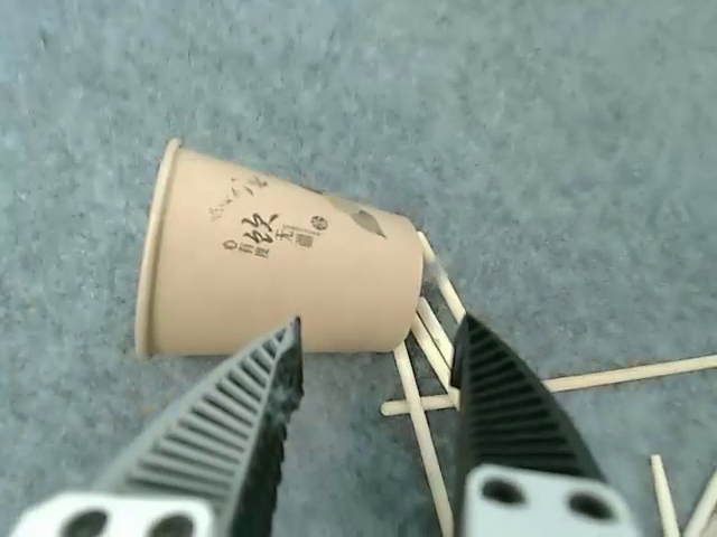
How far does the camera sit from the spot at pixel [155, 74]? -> The distance between the lens and the spot at pixel [155, 74] is 8.5 in.
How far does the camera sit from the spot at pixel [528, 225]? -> The distance between the lens and the spot at pixel [528, 225] is 9.3 in.
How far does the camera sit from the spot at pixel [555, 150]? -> The distance between the lens and the spot at pixel [555, 150] is 9.9 in.
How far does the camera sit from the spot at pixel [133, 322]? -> The distance between the lens and the spot at pixel [133, 322] is 7.5 in.
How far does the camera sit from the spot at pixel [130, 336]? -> The distance between the lens and the spot at pixel [130, 336] is 7.4 in.
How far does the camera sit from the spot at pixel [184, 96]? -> The distance between the lens and the spot at pixel [184, 96] is 8.6 in.
